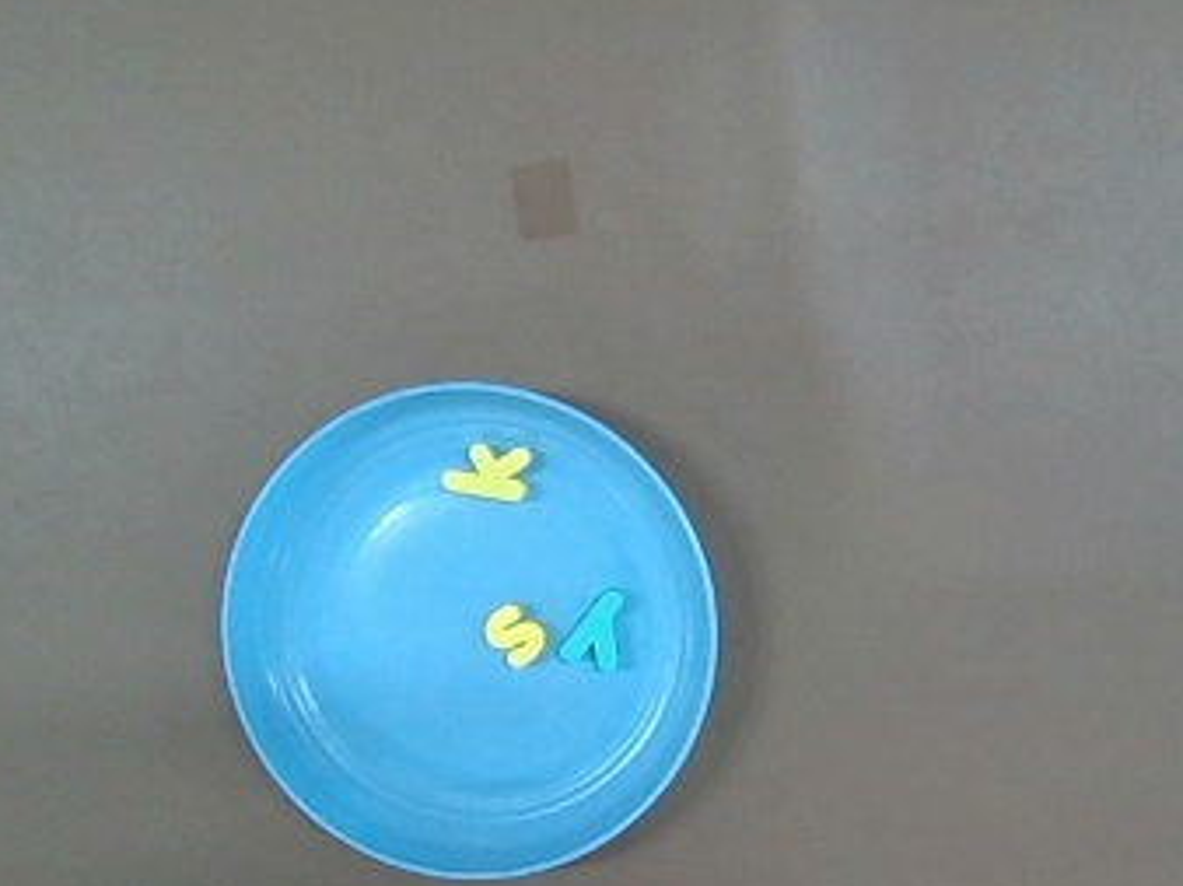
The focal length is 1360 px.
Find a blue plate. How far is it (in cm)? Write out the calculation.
Position in the image: (467, 765)
Edges: (470, 383), (470, 877)
Apparent span = 877 − 383 = 494 px
True span ≈ 19.9 cm
Depth = focal length × true span ÷ apparent span = 1360 × 19.9 ÷ 494 = 54.8 cm
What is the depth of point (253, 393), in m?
0.55
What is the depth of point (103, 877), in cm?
57.8
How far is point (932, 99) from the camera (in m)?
0.53
